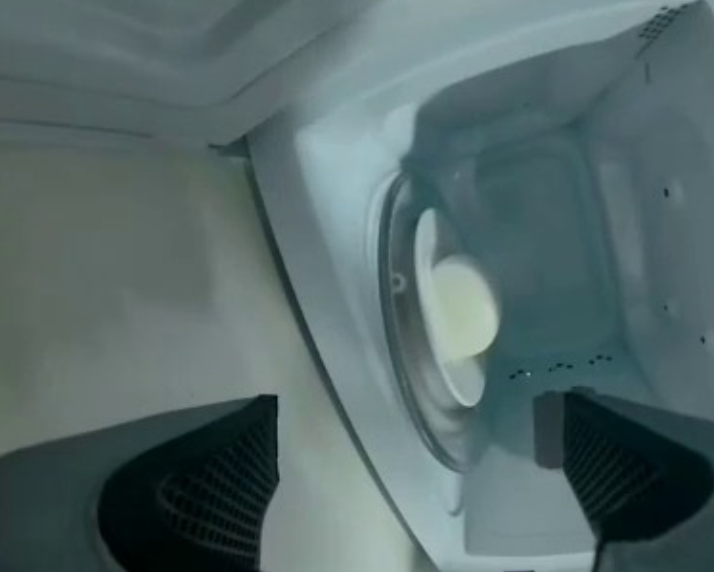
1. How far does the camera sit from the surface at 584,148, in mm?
227 millimetres
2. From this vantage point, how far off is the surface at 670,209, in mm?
125 millimetres
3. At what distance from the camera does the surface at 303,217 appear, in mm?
132 millimetres
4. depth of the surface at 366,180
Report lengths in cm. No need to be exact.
16 centimetres
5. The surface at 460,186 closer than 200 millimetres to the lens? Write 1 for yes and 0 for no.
0
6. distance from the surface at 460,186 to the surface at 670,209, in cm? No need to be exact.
23 centimetres
